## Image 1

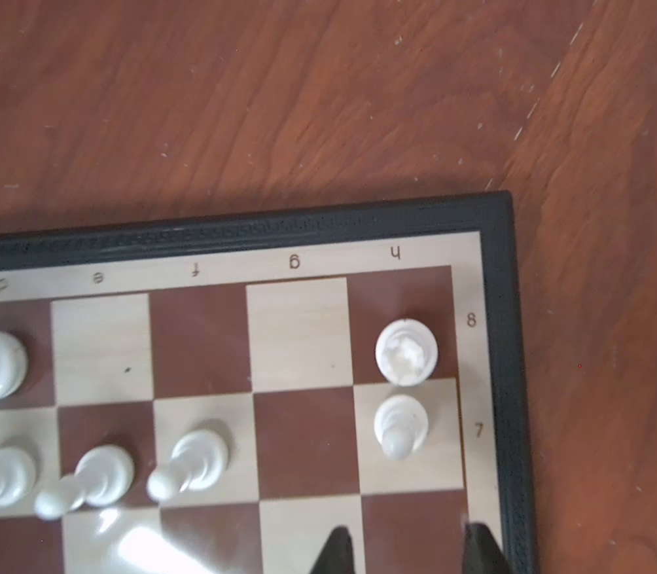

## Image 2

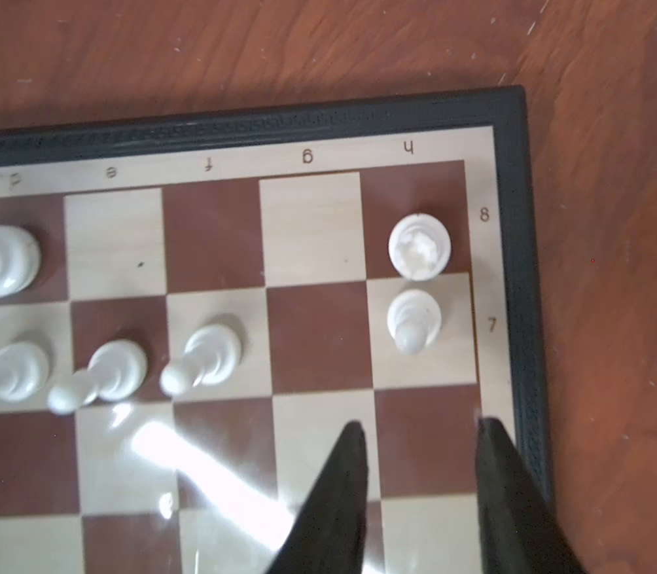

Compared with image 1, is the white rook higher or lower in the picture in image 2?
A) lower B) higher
B
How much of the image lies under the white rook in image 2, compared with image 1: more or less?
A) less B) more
B
